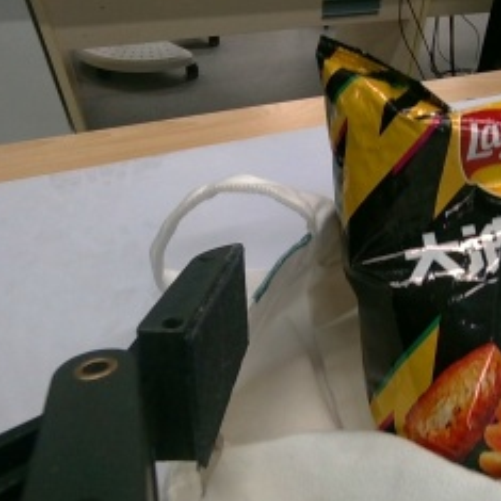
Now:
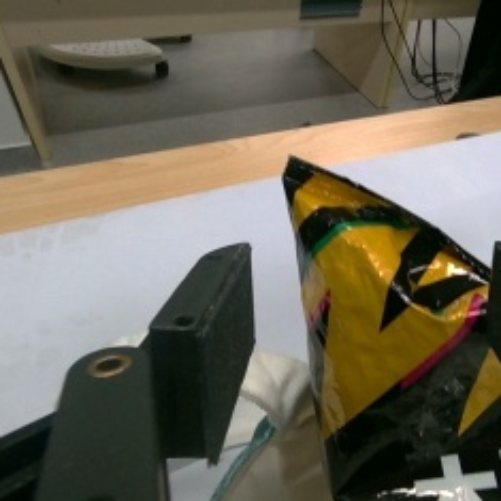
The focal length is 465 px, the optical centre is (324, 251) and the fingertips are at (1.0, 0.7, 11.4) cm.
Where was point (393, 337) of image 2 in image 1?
[387, 138]
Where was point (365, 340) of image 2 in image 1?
[370, 144]
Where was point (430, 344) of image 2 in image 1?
[411, 138]
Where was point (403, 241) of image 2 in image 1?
[397, 94]
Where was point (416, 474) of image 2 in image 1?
[405, 245]
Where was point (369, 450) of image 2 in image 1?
[373, 230]
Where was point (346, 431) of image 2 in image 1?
[359, 213]
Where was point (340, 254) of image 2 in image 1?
[353, 93]
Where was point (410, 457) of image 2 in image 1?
[398, 237]
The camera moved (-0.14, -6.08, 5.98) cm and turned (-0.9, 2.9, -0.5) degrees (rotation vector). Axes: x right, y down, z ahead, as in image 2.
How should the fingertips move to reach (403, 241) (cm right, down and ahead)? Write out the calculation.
Same point in image 1: (397, 94)
Lens distortion: small
Corrected for the turn = (397, 94) rotated by (0.9, -2.9, 0.5) degrees = (375, 87)
Shift in y = 87 - 241 = -154 px
Pixels from centre = 87 - 251 = -164 px
Depth = (focal length · move down - pixels from centre · move ahead) / shift = (465 · (-6.08) - (-164) · 5.98) / (-154) = (-2827.2 - (-980.72)) / (-154) = -1846.48 / (-154) = 12.0 cm
Right of the camera = (x - centre x) · depth / focal length = (403 - 324) · 12.0 / 465 = 2.0 cm
Down from the camera = (y - centre y) · depth / focal length = (241 - 251) · 12.0 / 465 = -0.3 cm
From the fingertips = (right, down, depth) - fingertips = (2.0, -0.3, 12.0) - (1.0, 0.7, 11.4) = (1.0, -1.0, 0.6) cm
Between the fingers? maybe
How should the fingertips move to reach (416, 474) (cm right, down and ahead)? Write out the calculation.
Same point in image 1: (405, 245)
Lens distortion: small
Corrected for the turn = (405, 245) rotated by (0.9, -2.9, 0.5) degrees = (381, 238)
Shift in y = 238 - 474 = -236 px
Pixels from centre = 238 - 251 = -13 px
Depth = (focal length · move down - pixels from centre · move ahead) / shift = (465 · (-6.08) - (-13) · 5.98) / (-236) = (-2827.2 - (-77.74)) / (-236) = -2749.46 / (-236) = 11.7 cm
Right of the camera = (x - centre x) · depth / focal length = (416 - 324) · 11.7 / 465 = 2.3 cm
Down from the camera = (y - centre y) · depth / focal length = (474 - 251) · 11.7 / 465 = 5.6 cm
From the fingertips = (right, down, depth) - fingertips = (2.3, 5.6, 11.7) - (1.0, 0.7, 11.4) = (1.3, 4.9, 0.3) cm
Between the fingers? no
